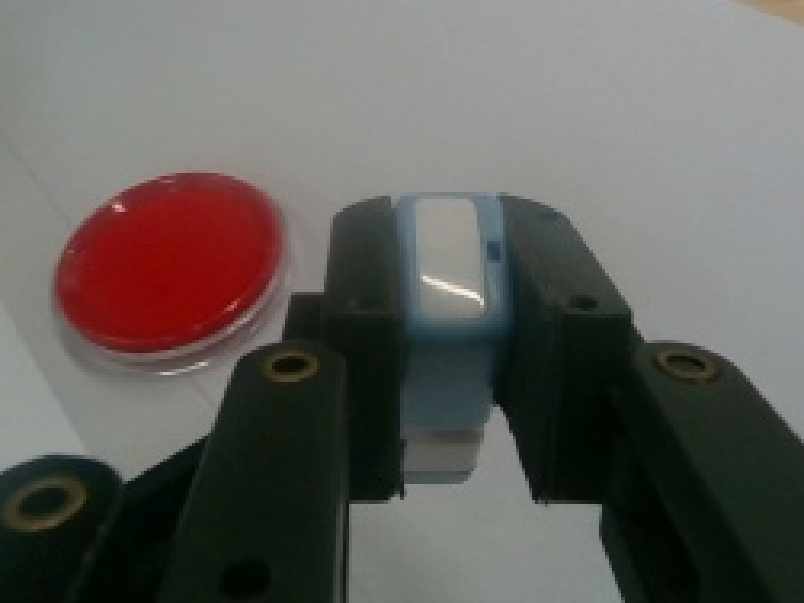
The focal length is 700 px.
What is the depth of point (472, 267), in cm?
8.5
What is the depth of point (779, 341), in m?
0.207
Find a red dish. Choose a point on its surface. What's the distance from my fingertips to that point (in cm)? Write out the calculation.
Where the fingertips would meet: pixel (438, 258), depth ≈ 11.2 cm
Red dish: pixel (174, 261), depth ≈ 23.3 cm
Ahead = object depth - fingertip depth = 23.3 - 11.2 = 12.1 cm
Right of the fingertips ≈ -7.9 cm
Down from the fingertips ≈ 0.8 cm
Total distance = √(ahead² + right² + down²) = √(12.1² + (-7.9)² + 0.8²) = 14.5 cm
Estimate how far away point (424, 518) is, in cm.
18.1
